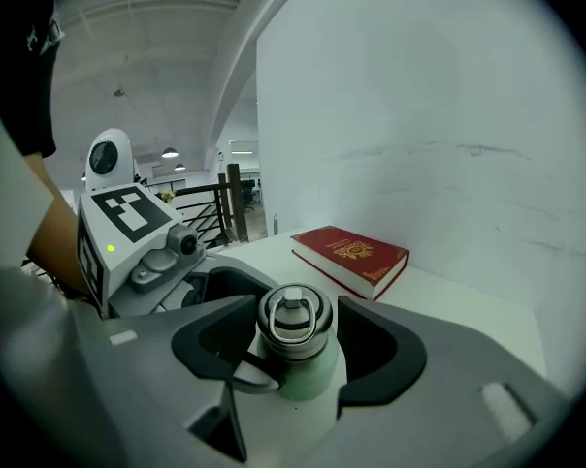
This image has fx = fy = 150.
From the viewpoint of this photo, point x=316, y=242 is 15 inches away.
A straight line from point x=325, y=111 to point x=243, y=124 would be 167 inches long.
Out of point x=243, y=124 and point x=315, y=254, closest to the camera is point x=315, y=254.
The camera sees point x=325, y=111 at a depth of 15 inches.
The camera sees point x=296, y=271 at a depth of 14 inches.
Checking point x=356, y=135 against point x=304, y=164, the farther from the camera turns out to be point x=304, y=164.
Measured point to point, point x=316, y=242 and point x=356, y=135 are 13 inches apart.
